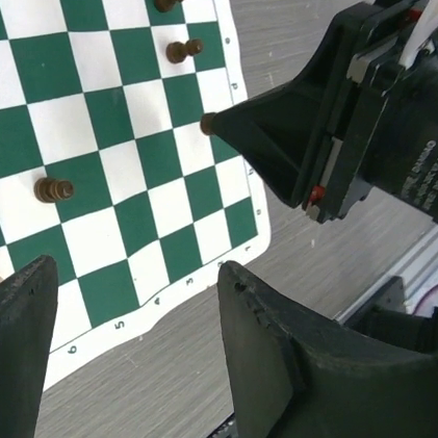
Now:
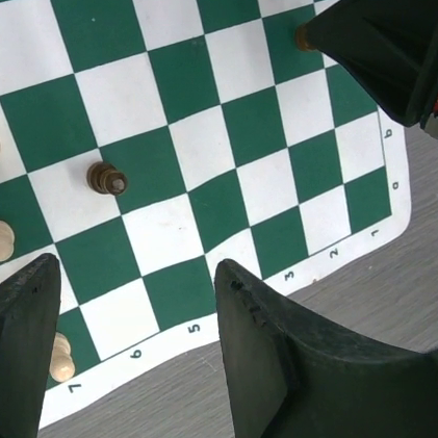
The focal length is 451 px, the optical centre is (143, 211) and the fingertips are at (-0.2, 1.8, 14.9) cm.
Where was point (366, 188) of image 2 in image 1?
[239, 213]
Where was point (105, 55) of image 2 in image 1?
[52, 92]
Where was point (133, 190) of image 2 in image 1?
[72, 202]
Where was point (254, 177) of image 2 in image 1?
[160, 198]
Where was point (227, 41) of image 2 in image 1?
[138, 92]
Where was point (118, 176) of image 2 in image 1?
[67, 184]
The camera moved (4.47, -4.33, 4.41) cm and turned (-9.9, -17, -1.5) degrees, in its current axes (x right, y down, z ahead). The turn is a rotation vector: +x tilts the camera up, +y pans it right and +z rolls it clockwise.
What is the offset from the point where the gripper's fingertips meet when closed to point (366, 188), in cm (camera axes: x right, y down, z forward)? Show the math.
In image 1: (239, 213)
Lens distortion: small
With the camera's turn undone = (239, 213) rotated by (9.9, 17, 1.5) degrees = (397, 134)
Shift in y = 134 - 188 = -54 px
Pixels from centre = 134 - 211 = -77 px
Depth = (focal length * move down - pixels from centre * move ahead) / shift = (451 * (-4.33) - (-77) * 4.41) / (-54) = (-1952.83 - (-339.57)) / (-54) = -1613.26 / (-54) = 29.9 cm
Right of the camera: about 14.9 cm
Down from the camera: about -1.5 cm
Offset = (right, down, depth) - fingertips = (14.9, -1.5, 29.9) - (-0.2, 1.8, 14.9) = (15.1, -3.3, 15.0) cm
Between the fingers? no
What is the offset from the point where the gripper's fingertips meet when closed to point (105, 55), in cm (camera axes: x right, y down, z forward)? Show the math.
In image 1: (52, 92)
Lens distortion: small
With the camera's turn undone = (52, 92) rotated by (9.9, 17, 1.5) degrees = (190, 5)
Shift in x = 190 - 105 = 85 px
Pixels from centre = 190 - 143 = 47 px
Depth = (focal length * move right - pixels from centre * move ahead) / shift = (451 * 4.47 - 47 * 4.41) / 85 = (2015.97 - 207.27) / 85 = 1808.7 / 85 = 21.3 cm
Right of the camera = (x - centre x) * depth / focal length = (105 - 143) * 21.3 / 451 = -1.8 cm
Down from the camera = (y - centre y) * depth / focal length = (55 - 211) * 21.3 / 451 = -7.4 cm
Offset = (right, down, depth) - fingertips = (-1.8, -7.4, 21.3) - (-0.2, 1.8, 14.9) = (-1.6, -9.2, 6.4) cm
Between the fingers? no
